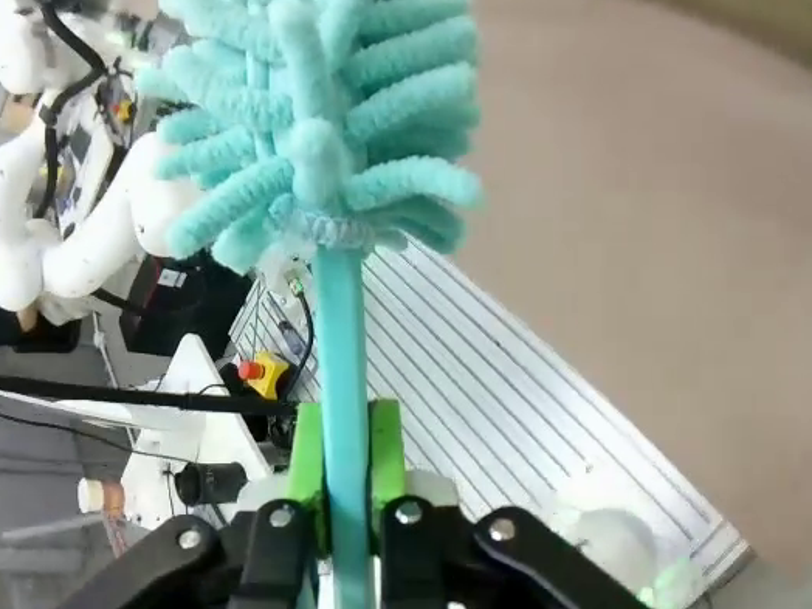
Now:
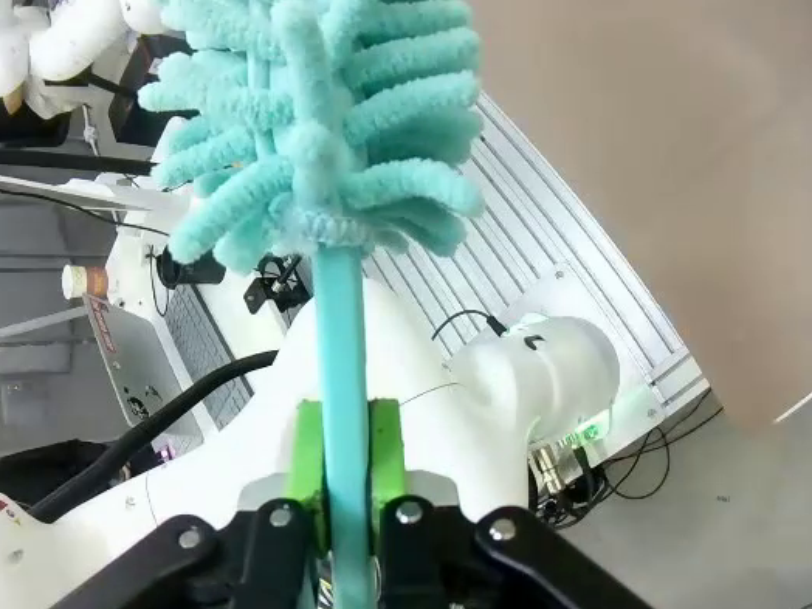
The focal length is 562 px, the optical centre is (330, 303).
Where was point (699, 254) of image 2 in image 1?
[727, 426]
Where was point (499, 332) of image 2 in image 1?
hidden
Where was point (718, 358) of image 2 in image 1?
[758, 522]
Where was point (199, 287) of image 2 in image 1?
[219, 506]
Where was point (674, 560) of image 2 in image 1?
out of view
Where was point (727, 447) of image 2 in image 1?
[770, 590]
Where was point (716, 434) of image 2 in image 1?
[758, 581]
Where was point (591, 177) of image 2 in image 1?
[612, 370]
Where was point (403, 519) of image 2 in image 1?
on the gripper
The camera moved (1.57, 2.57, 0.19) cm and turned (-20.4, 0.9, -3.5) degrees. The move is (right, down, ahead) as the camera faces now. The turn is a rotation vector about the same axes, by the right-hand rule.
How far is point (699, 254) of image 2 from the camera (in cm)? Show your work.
Same point in image 1: (727, 426)
Lens distortion: too large to triangulate
Depth by eye ≈ 43.8 cm
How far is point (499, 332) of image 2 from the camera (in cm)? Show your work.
Same point in image 1: hidden, so can't triangulate
Depth by eye ≈ 74.0 cm
